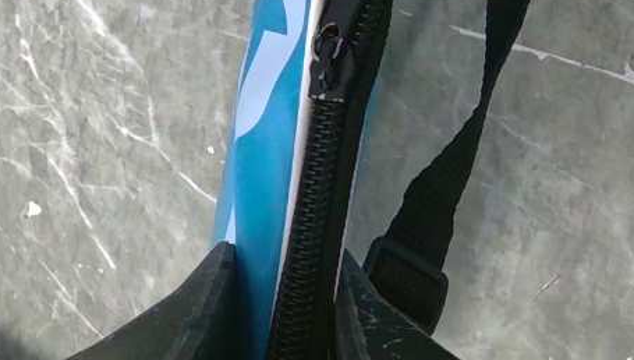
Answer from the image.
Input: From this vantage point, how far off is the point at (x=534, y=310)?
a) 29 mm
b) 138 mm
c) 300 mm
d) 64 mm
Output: c
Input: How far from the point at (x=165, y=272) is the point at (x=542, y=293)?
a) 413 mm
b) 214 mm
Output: b
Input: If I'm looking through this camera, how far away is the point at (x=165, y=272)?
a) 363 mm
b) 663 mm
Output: a
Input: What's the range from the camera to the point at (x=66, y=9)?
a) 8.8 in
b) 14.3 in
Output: b
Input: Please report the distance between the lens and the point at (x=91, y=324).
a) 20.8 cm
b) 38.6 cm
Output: b
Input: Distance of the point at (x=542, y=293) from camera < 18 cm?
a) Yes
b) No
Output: b
